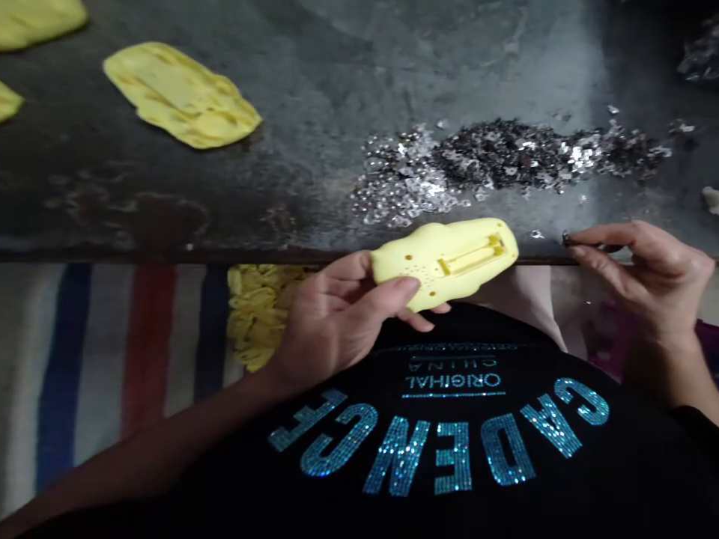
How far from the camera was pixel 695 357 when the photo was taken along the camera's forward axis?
10.0cm

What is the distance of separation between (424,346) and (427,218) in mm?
155

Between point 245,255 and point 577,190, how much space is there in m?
0.33

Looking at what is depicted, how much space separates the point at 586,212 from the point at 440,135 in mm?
182

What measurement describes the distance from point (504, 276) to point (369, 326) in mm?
220

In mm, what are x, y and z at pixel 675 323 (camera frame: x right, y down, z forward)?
(204, 52, 94)

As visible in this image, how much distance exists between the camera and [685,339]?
0.10m

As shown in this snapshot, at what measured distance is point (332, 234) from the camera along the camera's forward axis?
261 mm

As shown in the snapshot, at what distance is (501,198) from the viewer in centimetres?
21.1

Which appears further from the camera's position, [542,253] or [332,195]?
[332,195]

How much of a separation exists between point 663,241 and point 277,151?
328mm

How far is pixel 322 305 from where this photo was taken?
0.580 feet

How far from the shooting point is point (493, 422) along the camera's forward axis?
12.6 cm

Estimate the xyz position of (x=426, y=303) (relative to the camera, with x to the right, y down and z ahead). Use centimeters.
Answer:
(4.2, 3.1, 16.5)

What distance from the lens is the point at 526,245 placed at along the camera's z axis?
0.20 metres

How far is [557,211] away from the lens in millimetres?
193

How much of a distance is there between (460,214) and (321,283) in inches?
5.74

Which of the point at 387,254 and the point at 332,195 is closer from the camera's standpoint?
the point at 387,254

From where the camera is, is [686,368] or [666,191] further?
[666,191]

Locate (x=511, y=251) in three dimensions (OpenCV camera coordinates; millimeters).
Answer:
(115, -20, 170)

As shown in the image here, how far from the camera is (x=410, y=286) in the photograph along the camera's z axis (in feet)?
0.49
